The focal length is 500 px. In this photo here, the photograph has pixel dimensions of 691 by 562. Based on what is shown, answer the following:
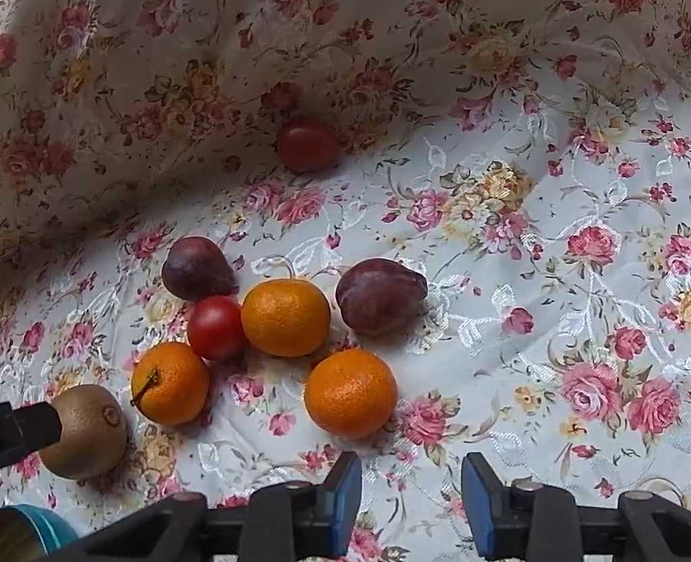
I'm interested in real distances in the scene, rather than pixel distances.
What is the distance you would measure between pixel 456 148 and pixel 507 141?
31 mm

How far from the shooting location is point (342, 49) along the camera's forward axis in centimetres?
26.5

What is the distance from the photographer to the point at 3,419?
4.92 inches

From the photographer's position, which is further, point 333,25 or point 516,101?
point 516,101

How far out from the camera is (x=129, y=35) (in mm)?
241

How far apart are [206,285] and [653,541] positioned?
0.25 meters

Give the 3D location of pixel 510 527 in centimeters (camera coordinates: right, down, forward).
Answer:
(3.1, 4.6, 8.3)

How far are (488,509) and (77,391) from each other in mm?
236

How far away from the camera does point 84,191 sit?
0.32 metres

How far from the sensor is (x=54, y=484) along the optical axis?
0.27 m

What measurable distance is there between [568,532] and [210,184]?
1.032 ft

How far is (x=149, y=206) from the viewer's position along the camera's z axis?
339 mm

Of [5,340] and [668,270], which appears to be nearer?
[668,270]

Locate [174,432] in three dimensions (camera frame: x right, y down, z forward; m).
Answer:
(-0.097, 0.080, 0.258)

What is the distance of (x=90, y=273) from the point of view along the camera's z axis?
0.33 m

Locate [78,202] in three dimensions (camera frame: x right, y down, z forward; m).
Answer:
(-0.198, -0.062, 0.329)

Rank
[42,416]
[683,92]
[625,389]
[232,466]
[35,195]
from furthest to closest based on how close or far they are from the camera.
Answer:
[35,195], [683,92], [232,466], [625,389], [42,416]

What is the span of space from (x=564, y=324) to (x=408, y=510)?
0.12m

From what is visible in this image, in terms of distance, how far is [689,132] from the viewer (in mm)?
258

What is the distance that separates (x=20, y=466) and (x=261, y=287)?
8.90 inches

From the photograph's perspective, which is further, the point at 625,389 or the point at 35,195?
the point at 35,195

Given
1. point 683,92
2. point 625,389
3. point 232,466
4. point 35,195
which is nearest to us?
point 625,389

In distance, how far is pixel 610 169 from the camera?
0.26 metres
